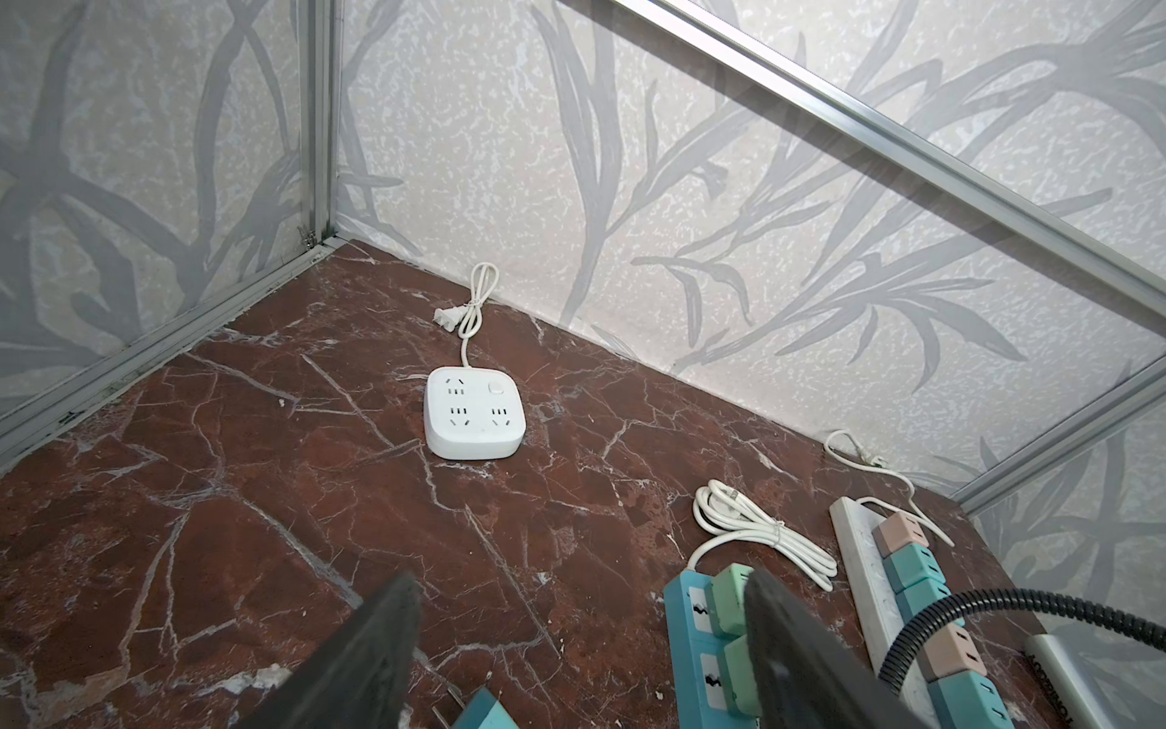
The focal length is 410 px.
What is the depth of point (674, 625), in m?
0.36
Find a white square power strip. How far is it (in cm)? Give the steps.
Pixel: (475, 421)
Opposite edges: (424, 413), (523, 413)
Size in the image = 523 − 424 = 99 px
Physical size ≈ 9.9 cm
Depth = focal length × physical size / size in the image = 410 × 9.9 / 99 = 41.0 cm
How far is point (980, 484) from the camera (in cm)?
74.8
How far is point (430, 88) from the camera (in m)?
0.52
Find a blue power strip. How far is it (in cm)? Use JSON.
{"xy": [702, 702], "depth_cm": 30.8}
